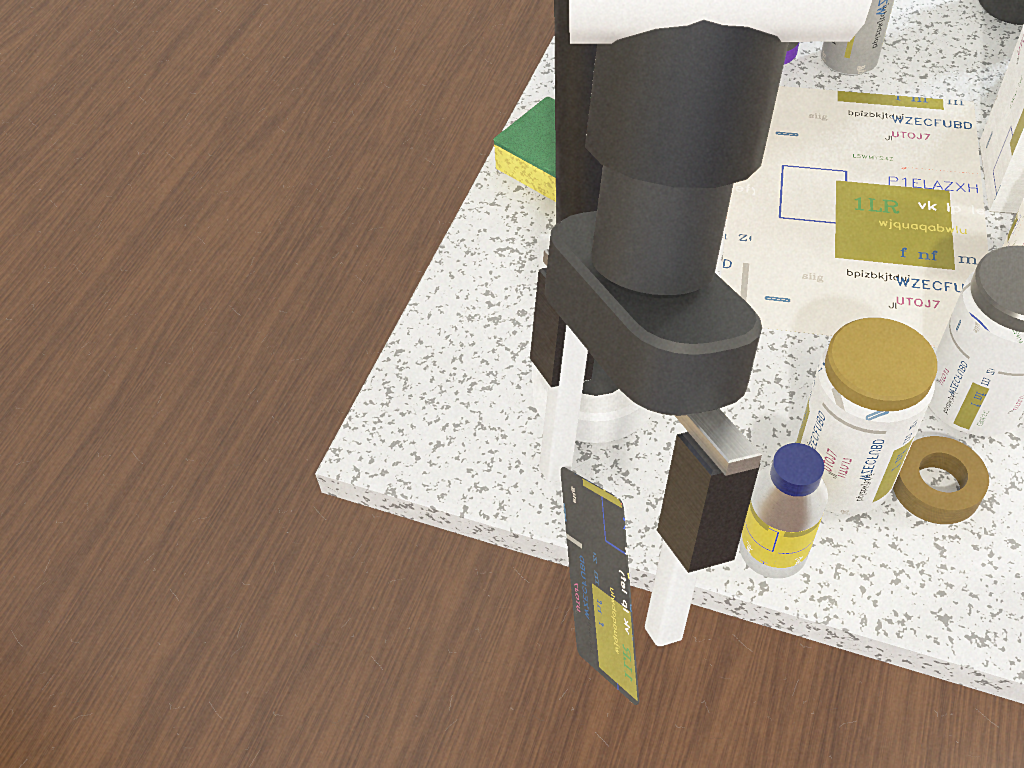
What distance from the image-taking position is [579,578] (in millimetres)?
464

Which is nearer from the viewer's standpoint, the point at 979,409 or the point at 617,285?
the point at 617,285

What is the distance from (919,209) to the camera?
92.6 centimetres

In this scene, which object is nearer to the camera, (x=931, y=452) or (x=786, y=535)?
(x=786, y=535)

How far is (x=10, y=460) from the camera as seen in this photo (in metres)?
1.555

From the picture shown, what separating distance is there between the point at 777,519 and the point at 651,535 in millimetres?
105

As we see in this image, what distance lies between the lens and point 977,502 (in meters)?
0.735

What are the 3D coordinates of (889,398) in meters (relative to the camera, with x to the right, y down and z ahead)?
(0.221, 0.009, 0.648)

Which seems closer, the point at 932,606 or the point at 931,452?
the point at 932,606

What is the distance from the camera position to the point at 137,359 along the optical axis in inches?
65.18

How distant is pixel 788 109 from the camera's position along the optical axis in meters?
1.010

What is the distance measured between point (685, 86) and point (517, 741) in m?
1.104

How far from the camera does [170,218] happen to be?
1836 millimetres

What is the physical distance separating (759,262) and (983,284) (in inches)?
8.66

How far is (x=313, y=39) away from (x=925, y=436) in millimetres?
1643

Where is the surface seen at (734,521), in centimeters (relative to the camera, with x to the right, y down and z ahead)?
(7.1, 4.4, 35.1)

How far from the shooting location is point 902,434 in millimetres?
676

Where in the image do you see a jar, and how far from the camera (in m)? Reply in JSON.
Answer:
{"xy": [867, 409], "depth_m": 0.662}
